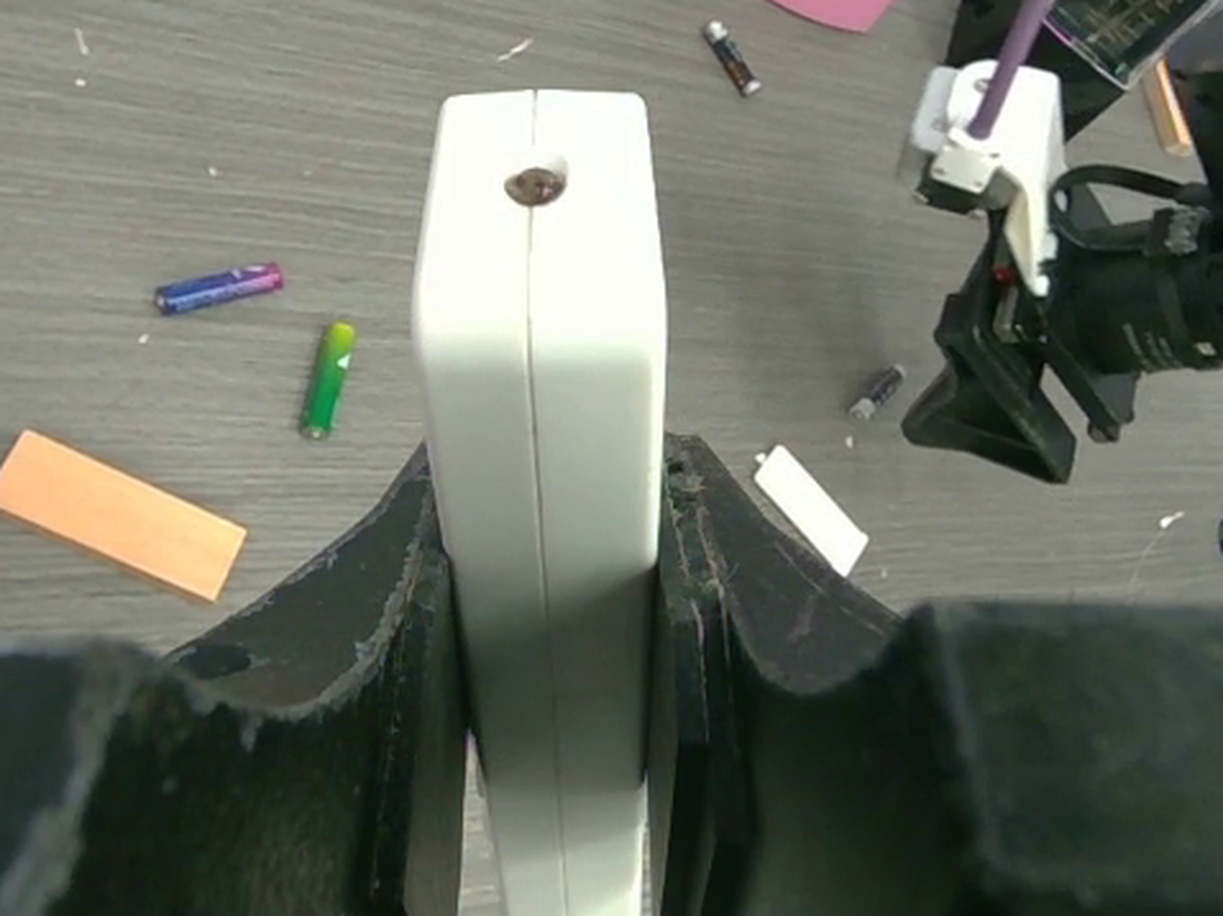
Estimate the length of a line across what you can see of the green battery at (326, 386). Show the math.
Real size ≈ 4.3 cm
Edges: (315, 435), (341, 323)
Apparent size = sqrt((341 - 315)^2 + (435 - 323)^2) = 115 px
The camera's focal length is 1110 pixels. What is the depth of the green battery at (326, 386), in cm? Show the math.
Distance from the camera = focal length * real size / apparent size = 1110 * 4.3 / 115 = 41.5 cm
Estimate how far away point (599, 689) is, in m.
0.113
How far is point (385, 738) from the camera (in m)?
0.075
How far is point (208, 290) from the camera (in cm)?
39.0
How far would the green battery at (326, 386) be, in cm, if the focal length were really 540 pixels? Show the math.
Distance from the camera = focal length * real size / apparent size = 540 * 4.3 / 115 = 20.2 cm
